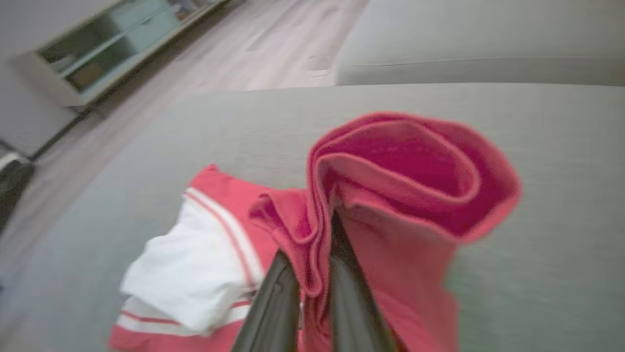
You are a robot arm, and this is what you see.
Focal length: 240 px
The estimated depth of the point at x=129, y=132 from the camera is 1.4 meters.
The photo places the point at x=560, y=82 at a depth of 0.4 meters.
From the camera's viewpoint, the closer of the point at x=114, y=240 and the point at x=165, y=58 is the point at x=114, y=240.
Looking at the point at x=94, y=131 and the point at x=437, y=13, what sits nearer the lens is the point at x=437, y=13.
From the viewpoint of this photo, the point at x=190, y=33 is 2.3 meters away.
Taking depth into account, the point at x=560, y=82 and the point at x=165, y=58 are 2.6 meters apart.
